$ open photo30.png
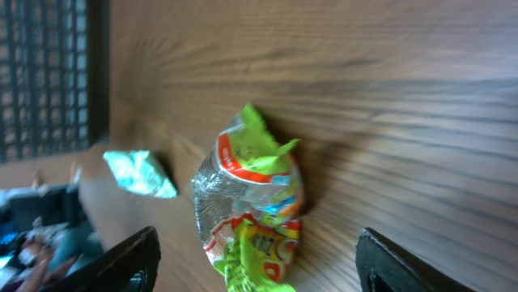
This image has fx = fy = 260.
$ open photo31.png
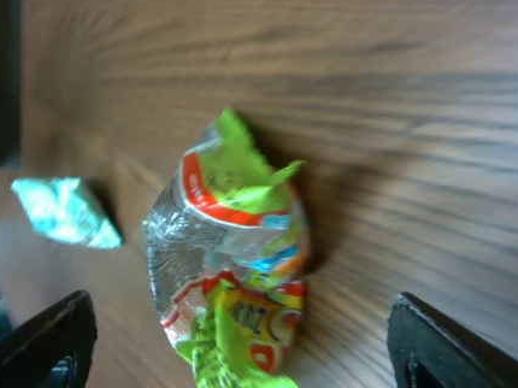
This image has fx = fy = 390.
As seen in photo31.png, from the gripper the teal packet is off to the left.
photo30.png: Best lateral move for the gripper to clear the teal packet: right.
